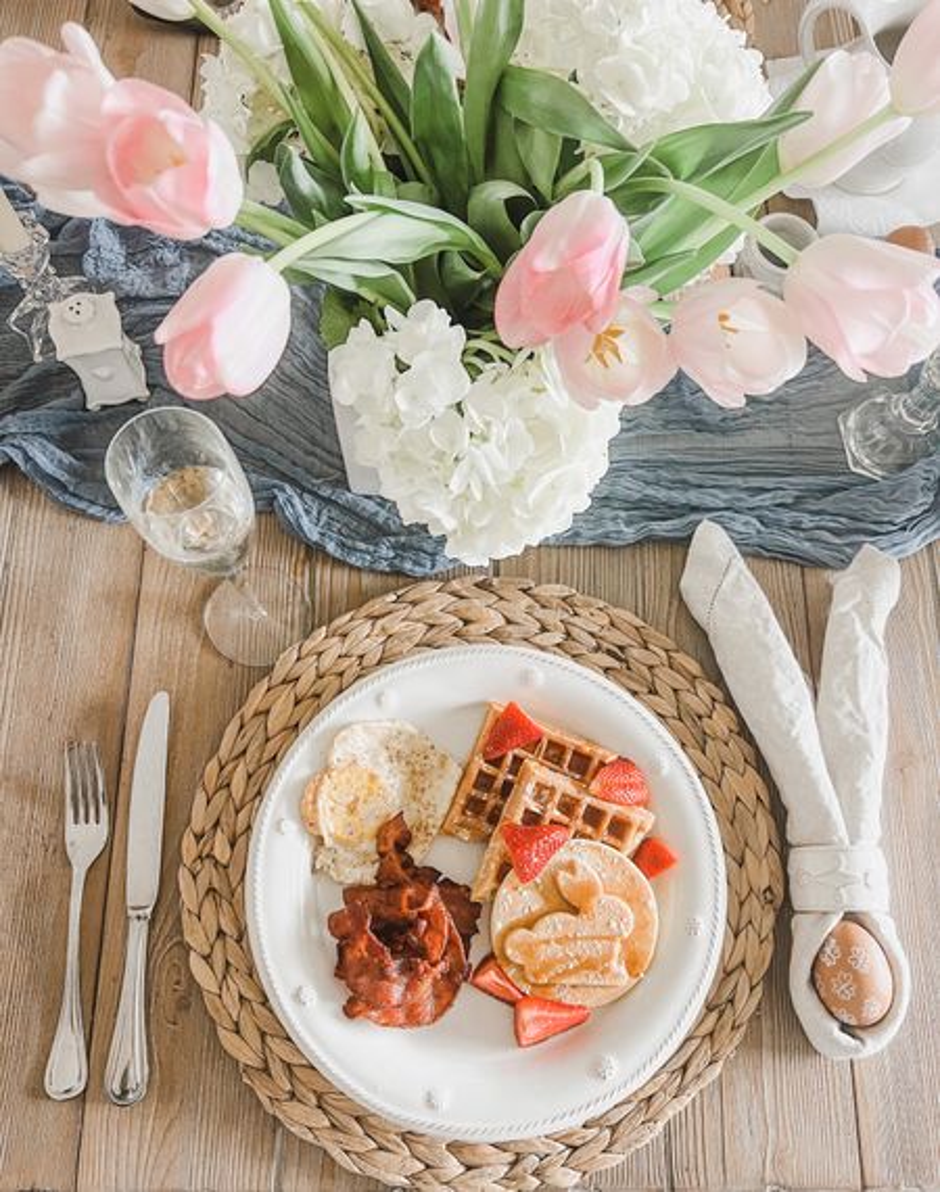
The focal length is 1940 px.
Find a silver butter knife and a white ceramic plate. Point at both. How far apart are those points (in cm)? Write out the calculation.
Silver butter knife: at (138, 904), depth ≈ 111.1 cm
White ceramic plate: at (481, 1026), depth ≈ 108.2 cm
Difference across the image ≈ 20.6 cm
Depth difference = 111.1 − 108.2 = 2.9 cm
Straight-line distance = √(difference across the image² + depth difference²) = √(20.6² + 2.9²) = 20.8 cm
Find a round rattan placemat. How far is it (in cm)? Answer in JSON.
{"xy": [272, 742], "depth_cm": 113.8}
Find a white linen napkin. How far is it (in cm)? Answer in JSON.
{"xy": [815, 756], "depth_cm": 112.8}
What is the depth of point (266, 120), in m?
0.990
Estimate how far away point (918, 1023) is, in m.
1.122
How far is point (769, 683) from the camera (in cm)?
114.5
